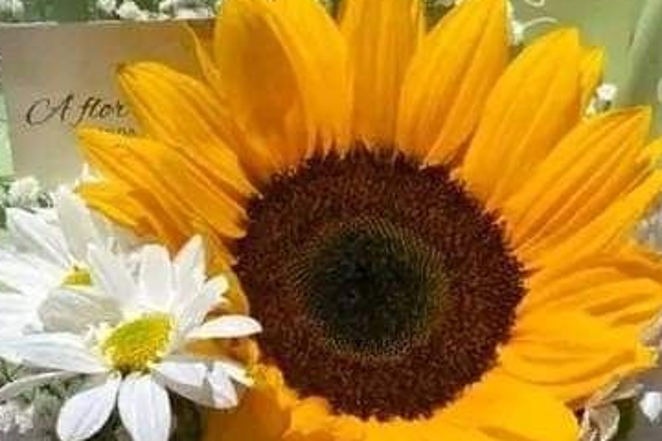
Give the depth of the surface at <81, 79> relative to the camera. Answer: Roughly 67.2 cm from the viewpoint.
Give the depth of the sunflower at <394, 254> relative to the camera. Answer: Roughly 66.9 cm from the viewpoint.
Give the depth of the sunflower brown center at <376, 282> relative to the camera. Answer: Roughly 66.6 cm from the viewpoint.
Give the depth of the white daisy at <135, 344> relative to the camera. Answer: Roughly 62.6 cm from the viewpoint.
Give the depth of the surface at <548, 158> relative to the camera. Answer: Roughly 66.1 cm from the viewpoint.
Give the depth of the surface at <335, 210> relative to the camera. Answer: Roughly 66.6 cm from the viewpoint.
